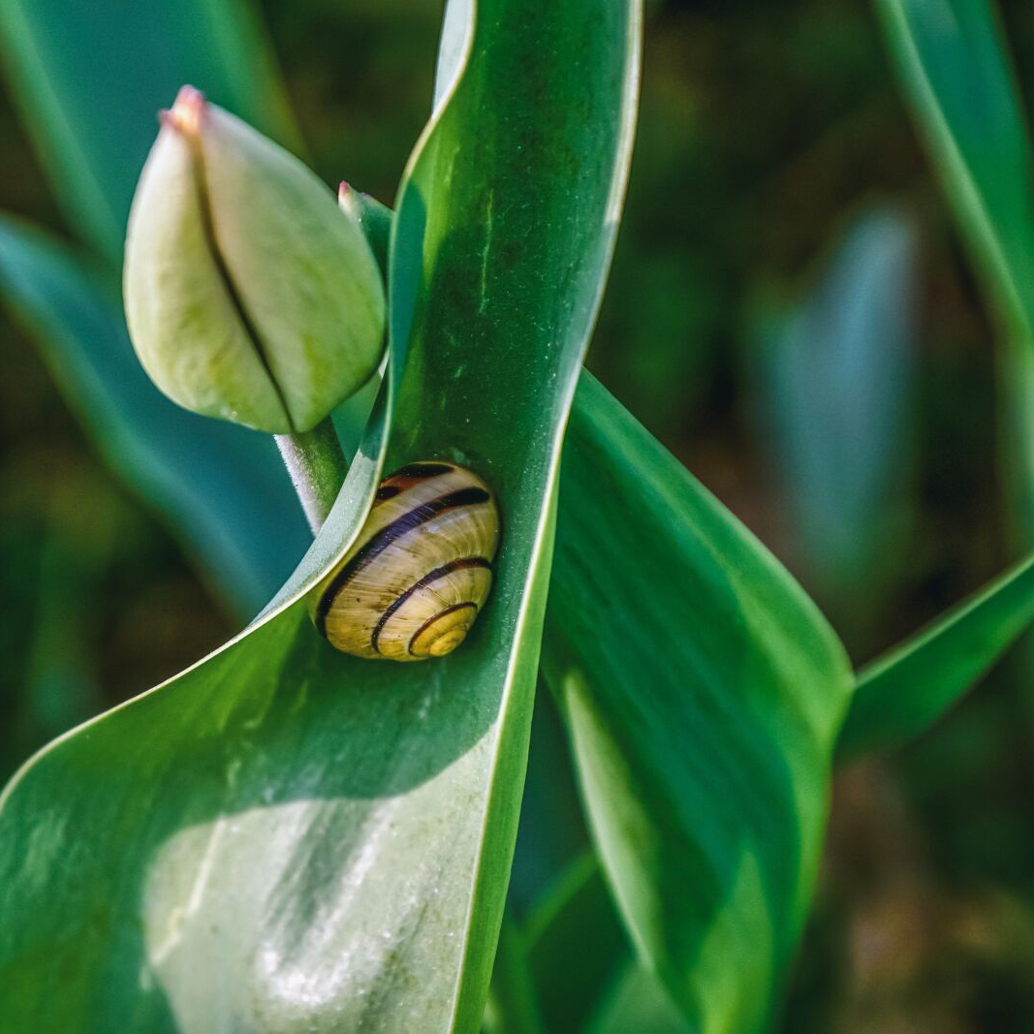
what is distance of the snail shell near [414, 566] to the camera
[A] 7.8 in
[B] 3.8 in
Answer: A
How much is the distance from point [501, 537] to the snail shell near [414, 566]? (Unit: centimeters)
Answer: 1.0 cm
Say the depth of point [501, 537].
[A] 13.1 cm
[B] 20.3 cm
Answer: B
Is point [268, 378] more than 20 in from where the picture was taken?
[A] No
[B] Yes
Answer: A
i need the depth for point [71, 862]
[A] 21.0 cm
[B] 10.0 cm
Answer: A
